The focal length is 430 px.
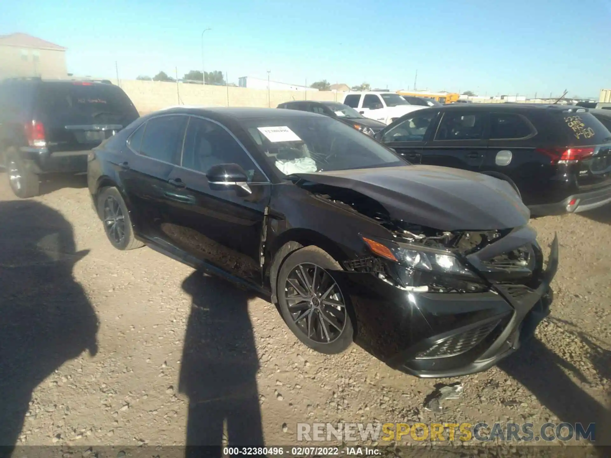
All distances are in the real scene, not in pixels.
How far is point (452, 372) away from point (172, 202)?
108 inches

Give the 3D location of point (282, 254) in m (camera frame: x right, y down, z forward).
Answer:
(-0.16, 0.18, 3.05)

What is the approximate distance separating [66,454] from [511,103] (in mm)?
6764

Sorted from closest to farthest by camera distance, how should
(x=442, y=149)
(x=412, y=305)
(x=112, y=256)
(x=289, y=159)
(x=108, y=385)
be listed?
(x=412, y=305), (x=108, y=385), (x=289, y=159), (x=112, y=256), (x=442, y=149)

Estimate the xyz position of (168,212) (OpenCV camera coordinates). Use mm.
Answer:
(-1261, -151, 3996)

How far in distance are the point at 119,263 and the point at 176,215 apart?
48.5 inches

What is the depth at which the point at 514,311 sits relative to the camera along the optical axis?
2352mm

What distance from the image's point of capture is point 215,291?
396 cm

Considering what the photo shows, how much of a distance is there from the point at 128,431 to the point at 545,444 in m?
2.26

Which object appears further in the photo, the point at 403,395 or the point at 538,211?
the point at 538,211

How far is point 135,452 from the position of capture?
7.38 feet

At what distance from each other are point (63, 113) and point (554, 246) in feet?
23.3

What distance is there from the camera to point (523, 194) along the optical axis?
17.4ft

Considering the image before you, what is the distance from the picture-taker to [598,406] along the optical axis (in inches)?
101

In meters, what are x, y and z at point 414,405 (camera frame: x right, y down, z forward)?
(0.66, 1.07, 2.62)

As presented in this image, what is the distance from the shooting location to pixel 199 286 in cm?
409

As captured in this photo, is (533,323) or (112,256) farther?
(112,256)

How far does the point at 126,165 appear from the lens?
4543 millimetres

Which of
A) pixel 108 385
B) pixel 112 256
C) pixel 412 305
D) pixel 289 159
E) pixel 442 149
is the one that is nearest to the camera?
pixel 412 305

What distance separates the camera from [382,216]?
2.62 m

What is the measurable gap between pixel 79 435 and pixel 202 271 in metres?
1.68

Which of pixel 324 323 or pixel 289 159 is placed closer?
pixel 324 323

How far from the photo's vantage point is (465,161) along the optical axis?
5828 mm
